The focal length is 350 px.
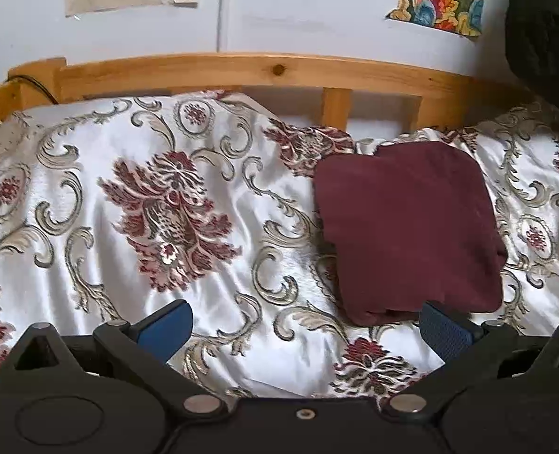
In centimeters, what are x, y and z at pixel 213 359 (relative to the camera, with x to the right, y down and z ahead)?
(-5.3, 10.4, 26.2)

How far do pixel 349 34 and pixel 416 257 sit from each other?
45.2cm

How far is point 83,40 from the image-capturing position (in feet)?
1.655

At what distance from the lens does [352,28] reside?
578 mm

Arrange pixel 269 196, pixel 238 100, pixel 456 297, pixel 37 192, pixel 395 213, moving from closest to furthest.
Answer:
pixel 37 192
pixel 456 297
pixel 395 213
pixel 269 196
pixel 238 100

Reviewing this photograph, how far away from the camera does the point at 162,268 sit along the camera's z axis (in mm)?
329

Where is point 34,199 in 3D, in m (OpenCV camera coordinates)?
(-0.234, -0.024, 0.275)

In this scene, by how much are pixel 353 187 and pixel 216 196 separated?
178mm

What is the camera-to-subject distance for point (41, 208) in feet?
0.899

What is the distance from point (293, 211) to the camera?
457 mm

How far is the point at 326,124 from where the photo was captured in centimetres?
60.3

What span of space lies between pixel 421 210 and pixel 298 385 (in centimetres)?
26.8

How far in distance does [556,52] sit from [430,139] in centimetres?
28.7

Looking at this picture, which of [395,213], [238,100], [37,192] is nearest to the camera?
[37,192]

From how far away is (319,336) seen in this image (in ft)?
1.032

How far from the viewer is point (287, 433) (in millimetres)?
53

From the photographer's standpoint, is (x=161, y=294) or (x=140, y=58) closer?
(x=161, y=294)

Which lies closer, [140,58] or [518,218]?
[518,218]

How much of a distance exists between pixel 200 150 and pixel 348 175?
205 mm

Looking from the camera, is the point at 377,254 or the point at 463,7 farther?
the point at 463,7

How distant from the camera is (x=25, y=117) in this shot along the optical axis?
361 mm

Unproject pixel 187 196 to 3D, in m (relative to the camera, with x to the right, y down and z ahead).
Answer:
(-0.109, -0.035, 0.405)

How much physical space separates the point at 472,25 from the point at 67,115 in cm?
77.7
